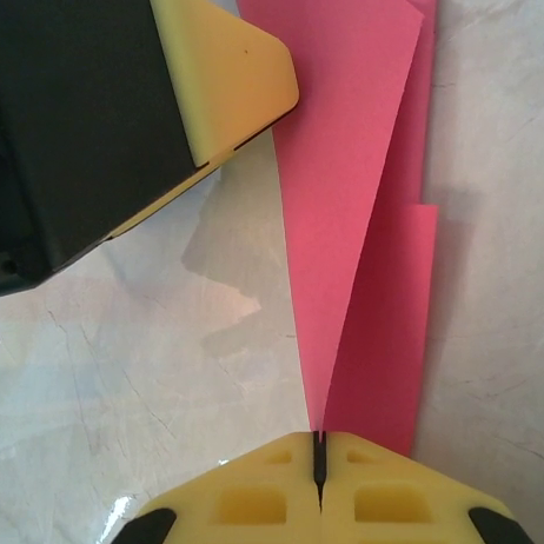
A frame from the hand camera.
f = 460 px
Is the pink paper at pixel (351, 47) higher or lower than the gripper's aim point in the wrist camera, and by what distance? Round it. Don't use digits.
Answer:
up seven centimetres
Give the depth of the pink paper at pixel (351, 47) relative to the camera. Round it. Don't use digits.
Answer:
eleven centimetres
